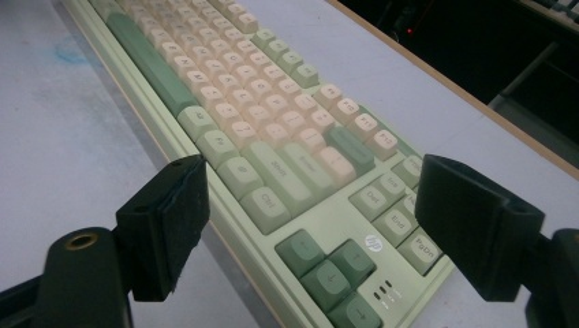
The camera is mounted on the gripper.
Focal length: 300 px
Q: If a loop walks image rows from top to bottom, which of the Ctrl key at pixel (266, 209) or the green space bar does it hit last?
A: The Ctrl key.
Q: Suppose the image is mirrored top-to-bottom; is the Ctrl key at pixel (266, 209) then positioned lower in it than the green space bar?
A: No.
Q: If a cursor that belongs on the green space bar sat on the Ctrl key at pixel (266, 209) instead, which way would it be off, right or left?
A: Right.
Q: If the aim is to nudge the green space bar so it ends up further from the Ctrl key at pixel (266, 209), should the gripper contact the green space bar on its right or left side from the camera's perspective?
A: Right.
